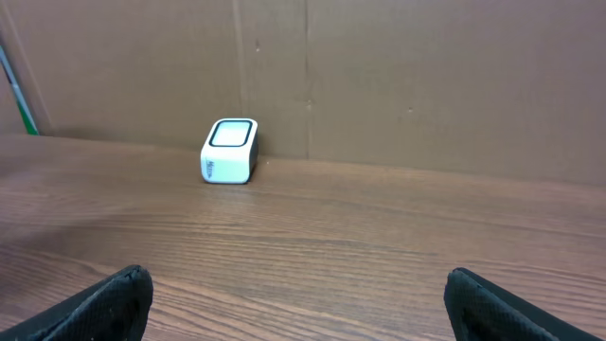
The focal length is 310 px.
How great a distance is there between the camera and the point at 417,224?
43.4cm

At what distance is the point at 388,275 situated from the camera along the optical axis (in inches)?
13.69

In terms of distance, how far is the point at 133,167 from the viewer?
63.6 cm

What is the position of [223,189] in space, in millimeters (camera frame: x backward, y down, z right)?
(-541, 36, -134)

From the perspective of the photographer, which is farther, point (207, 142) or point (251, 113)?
point (251, 113)

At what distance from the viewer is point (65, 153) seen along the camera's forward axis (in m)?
0.720

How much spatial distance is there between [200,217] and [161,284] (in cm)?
13.4

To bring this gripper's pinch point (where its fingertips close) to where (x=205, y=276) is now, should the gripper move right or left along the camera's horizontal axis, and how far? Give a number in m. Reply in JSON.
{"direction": "left", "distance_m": 0.108}

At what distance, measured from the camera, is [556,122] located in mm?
505

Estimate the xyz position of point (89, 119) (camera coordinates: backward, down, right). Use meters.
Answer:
(-0.805, -0.131, -0.557)

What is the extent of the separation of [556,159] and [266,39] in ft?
1.841

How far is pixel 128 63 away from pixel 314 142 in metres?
0.467

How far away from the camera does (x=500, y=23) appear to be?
473mm

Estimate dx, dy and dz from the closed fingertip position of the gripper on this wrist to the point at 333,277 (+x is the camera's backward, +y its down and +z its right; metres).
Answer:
(-0.252, 0.087, 0.038)

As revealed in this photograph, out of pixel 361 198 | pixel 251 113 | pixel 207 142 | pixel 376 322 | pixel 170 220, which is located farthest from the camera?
pixel 251 113

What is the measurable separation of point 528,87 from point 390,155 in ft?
0.813

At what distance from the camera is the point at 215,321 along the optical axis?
0.297m

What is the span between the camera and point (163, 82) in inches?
27.24

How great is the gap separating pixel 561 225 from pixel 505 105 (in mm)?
209

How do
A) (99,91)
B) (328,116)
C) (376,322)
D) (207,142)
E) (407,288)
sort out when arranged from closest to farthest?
1. (376,322)
2. (407,288)
3. (207,142)
4. (328,116)
5. (99,91)

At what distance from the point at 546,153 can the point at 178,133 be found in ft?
2.462

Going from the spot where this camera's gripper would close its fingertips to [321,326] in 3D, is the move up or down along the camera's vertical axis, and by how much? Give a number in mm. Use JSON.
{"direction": "down", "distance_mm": 114}

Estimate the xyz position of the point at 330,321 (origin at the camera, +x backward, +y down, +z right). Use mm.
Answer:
(-294, 146, 29)

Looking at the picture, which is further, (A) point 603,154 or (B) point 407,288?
(A) point 603,154

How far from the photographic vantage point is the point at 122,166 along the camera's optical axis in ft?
2.109

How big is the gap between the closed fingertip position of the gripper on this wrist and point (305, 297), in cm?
24.7

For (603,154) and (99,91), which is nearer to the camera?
(603,154)
